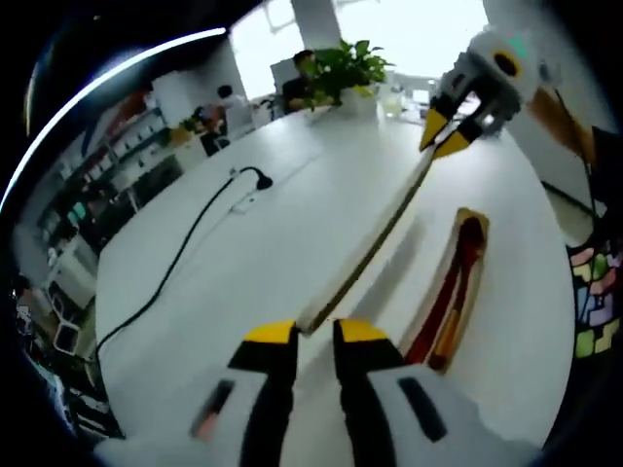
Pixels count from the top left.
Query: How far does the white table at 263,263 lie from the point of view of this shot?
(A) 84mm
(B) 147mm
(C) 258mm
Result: C
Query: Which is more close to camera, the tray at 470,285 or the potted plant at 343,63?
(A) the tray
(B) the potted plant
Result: A
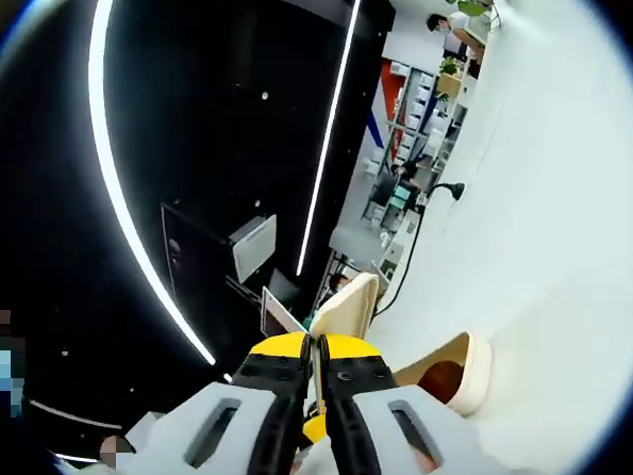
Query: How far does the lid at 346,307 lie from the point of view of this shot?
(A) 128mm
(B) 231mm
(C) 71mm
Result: A
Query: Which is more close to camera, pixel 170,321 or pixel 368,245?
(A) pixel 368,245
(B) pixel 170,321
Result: B
